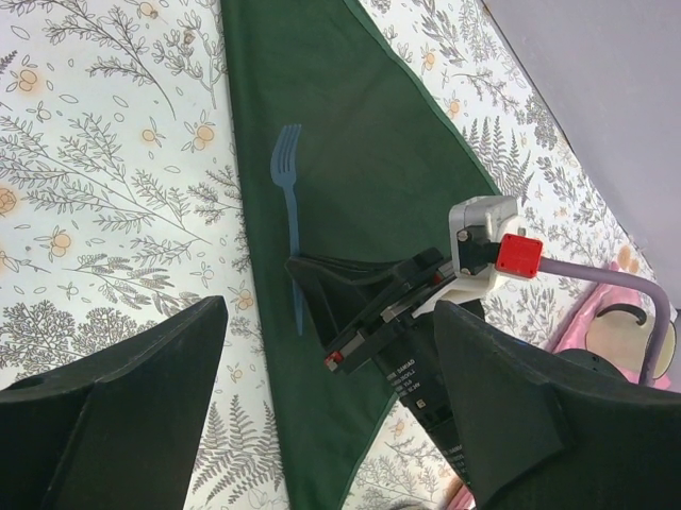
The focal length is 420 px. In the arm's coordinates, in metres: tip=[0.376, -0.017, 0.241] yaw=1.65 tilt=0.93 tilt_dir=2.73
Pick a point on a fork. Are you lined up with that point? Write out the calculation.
Fork: at (282, 165)
Where the gripper would land if lowered straight down: (187, 259)
Error right in the image ≈ 0.079 m
Error up in the image ≈ 0.079 m
Image right, in the arm's axes = (cos(yaw), sin(yaw)) = (cos(1.65), sin(1.65)) = (-0.079, 0.997)
Image up, in the arm's axes = (-sin(yaw), cos(yaw)) = (-0.997, -0.079)
Move = error right × image right + error up × image up = 0.079 × (-0.079, 0.997) + 0.079 × (-0.997, -0.079) = (-0.085, 0.073) m
Target = tip + move = (0.376, -0.017) + (-0.085, 0.073) = (0.291, 0.056) m
Length of the move = √((-0.085)² + 0.073²) = 0.112 m
Lined up (within 0.02 m)? 0.112 ≥ 0.02, so no
